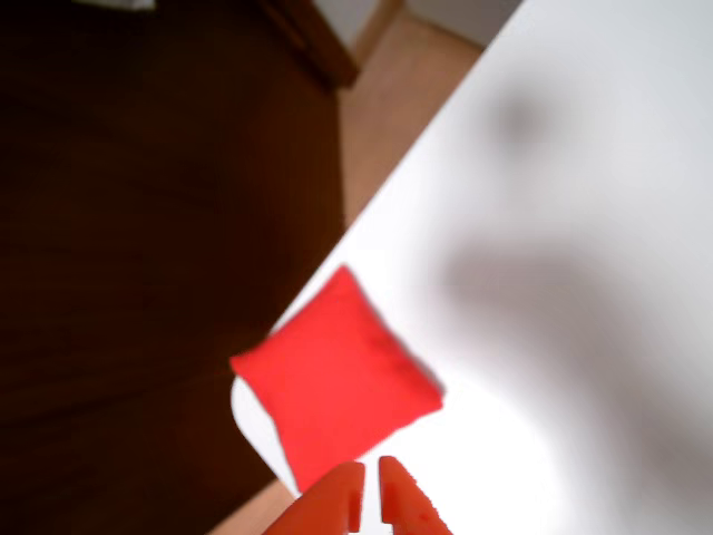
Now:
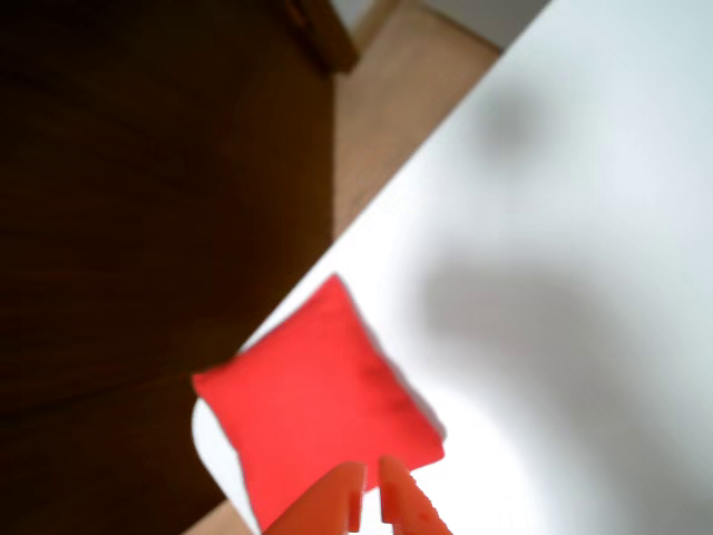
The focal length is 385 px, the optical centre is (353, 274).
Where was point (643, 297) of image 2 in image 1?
[605, 262]
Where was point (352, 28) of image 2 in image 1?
[350, 45]
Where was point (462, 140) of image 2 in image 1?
[442, 144]
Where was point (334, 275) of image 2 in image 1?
[343, 265]
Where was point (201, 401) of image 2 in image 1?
[238, 379]
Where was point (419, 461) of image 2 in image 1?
[422, 411]
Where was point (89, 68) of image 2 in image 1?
[120, 106]
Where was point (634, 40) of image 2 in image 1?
[581, 46]
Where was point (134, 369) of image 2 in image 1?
[173, 370]
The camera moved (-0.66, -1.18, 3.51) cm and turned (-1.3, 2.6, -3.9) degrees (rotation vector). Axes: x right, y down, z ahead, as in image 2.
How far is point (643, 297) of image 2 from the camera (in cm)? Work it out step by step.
Match in image 1: (605, 262)
Lens distortion: small
Without the rotation = (605, 262) rotated by (1.3, -2.6, 3.9) degrees = (581, 270)
Parallax in x = 581 − 643 = -62 px
Pixels from centre = 581 − 353 = 228 px
Depth = (focal length × move right − pixels from centre × move ahead) ÷ parallax = (385 × (-0.66) − 228 × 3.51) ÷ (-62) = (-254.1 − 800.28) ÷ (-62) = -1054.38 ÷ (-62) = 17.0 cm
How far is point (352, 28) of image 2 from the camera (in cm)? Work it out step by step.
Match in image 1: (350, 45)
Lens distortion: small
Without the rotation = (350, 45) rotated by (1.3, -2.6, 3.9) degrees = (348, 33)
Parallax in y = 33 − 28 = 5 px, too small to triangulate
Estimated depth ≈ 71.2 cm
